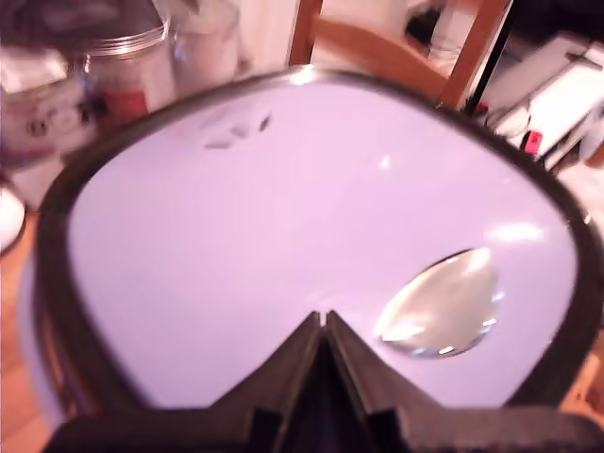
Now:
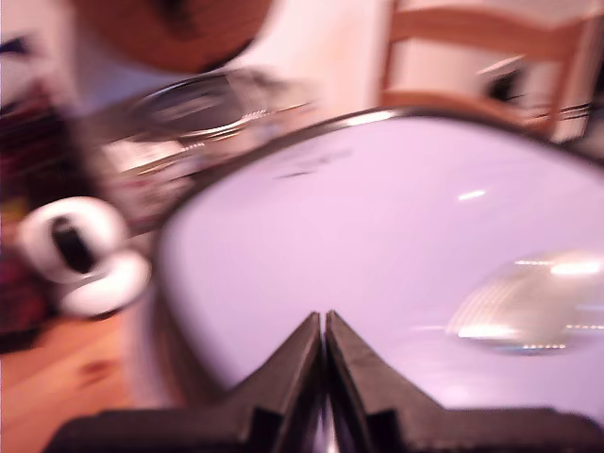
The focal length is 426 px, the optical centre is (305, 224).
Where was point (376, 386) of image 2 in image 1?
on the gripper
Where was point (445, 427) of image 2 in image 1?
on the gripper
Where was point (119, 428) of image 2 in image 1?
on the gripper
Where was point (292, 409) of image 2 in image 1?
on the gripper
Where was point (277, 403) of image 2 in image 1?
on the gripper
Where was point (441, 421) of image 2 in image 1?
on the gripper
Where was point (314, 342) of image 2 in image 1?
on the gripper
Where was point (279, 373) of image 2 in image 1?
on the gripper
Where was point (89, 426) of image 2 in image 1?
on the gripper
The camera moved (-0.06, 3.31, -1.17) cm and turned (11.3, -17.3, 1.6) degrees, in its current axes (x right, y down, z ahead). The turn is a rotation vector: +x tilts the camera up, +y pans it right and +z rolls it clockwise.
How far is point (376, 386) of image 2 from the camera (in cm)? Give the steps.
Same point in image 1: it moves with the camera, so can't triangulate
Estimated depth ≈ 8.6 cm
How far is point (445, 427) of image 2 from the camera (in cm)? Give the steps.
Same point in image 1: it moves with the camera, so can't triangulate
Estimated depth ≈ 5.4 cm
